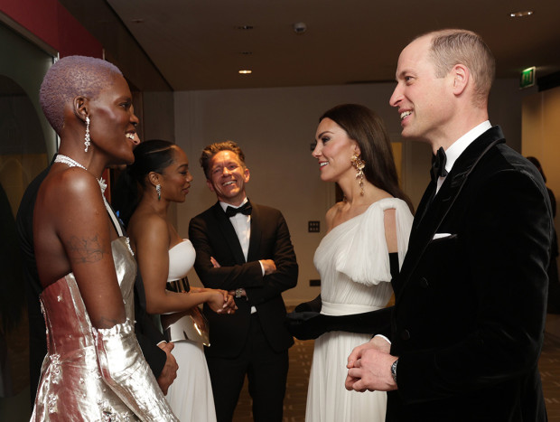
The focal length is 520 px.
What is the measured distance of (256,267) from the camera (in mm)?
3035

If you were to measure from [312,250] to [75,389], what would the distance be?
24.5ft

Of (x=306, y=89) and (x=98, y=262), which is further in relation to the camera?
(x=306, y=89)

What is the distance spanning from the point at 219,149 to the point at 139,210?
1.08 metres

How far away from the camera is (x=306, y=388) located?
4.58 m

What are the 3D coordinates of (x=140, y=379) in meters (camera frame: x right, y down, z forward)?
(-0.35, 0.42, 1.31)

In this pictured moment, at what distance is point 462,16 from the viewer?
198 inches

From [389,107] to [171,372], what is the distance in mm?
7663

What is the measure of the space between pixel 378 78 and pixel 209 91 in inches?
108

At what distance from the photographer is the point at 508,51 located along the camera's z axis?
21.5 ft

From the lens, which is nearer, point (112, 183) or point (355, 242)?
point (355, 242)

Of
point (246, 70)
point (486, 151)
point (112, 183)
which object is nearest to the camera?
point (486, 151)

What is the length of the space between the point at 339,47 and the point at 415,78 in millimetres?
4990

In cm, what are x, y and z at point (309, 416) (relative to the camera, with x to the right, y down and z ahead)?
(14, 95, 242)

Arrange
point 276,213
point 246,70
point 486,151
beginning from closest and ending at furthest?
point 486,151 < point 276,213 < point 246,70

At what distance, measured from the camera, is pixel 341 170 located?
243cm

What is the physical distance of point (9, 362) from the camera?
2037 millimetres

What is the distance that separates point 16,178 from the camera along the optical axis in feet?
7.30

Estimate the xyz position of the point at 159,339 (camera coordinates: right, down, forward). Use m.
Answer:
(-0.44, 0.46, 1.89)

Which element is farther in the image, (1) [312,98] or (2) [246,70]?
(1) [312,98]

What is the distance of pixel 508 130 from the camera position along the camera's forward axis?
8.45m

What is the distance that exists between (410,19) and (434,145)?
4.13 m

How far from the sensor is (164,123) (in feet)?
23.7
